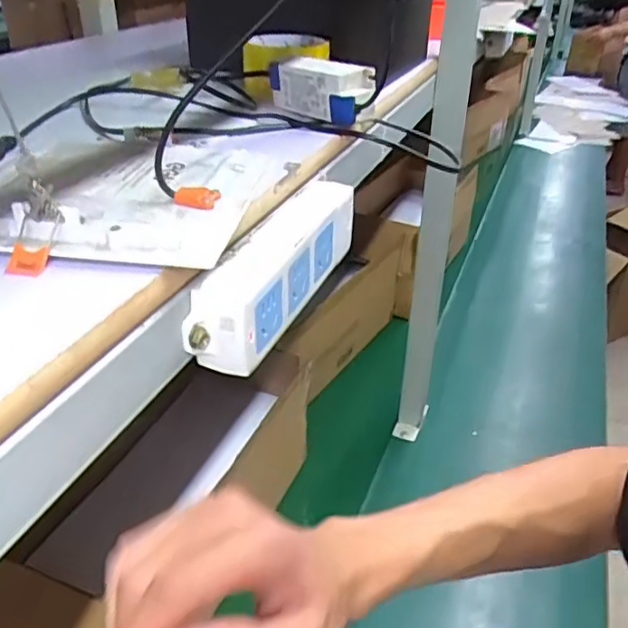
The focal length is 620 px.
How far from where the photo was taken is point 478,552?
351 millimetres

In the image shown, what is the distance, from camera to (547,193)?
6.307ft

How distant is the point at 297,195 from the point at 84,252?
162mm

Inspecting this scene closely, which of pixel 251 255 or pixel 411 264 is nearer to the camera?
pixel 251 255

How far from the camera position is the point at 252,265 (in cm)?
34.3

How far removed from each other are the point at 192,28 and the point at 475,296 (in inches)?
43.01

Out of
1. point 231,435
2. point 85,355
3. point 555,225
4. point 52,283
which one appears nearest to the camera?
point 85,355

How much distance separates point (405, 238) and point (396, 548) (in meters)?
1.025

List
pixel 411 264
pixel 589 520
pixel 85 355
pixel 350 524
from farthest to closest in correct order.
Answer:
1. pixel 411 264
2. pixel 589 520
3. pixel 350 524
4. pixel 85 355

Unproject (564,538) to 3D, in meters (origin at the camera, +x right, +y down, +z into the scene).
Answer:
(0.154, 0.138, 0.378)

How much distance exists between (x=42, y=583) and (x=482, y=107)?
217.1 cm

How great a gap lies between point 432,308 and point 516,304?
26.8 centimetres

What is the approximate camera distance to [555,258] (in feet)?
5.699

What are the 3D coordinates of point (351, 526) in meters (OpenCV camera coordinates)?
(0.020, 0.115, 0.332)

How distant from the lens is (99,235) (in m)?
0.309

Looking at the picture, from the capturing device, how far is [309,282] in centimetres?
38.6

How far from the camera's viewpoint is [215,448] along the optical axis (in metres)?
1.009

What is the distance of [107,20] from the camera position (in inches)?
35.23

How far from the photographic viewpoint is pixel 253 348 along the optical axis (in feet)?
1.080

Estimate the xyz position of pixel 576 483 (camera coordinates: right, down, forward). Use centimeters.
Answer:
(16.5, 10.7, 38.7)

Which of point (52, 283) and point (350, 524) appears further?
point (350, 524)

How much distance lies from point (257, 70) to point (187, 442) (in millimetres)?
627

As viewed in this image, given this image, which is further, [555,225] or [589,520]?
[555,225]
